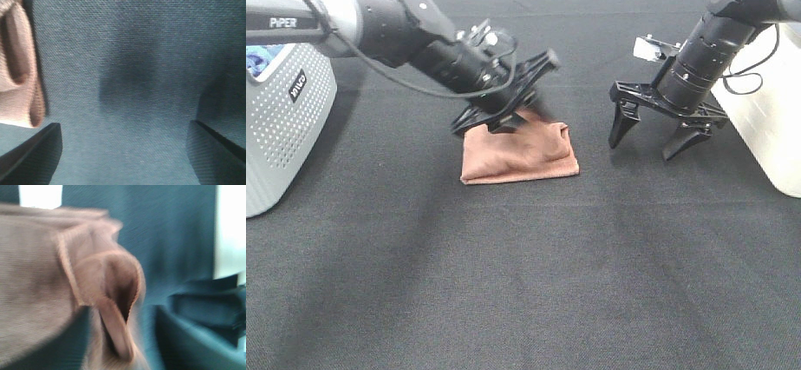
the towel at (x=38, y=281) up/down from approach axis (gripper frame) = 0.8 cm up
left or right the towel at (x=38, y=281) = left
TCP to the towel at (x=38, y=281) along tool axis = 4.1 cm
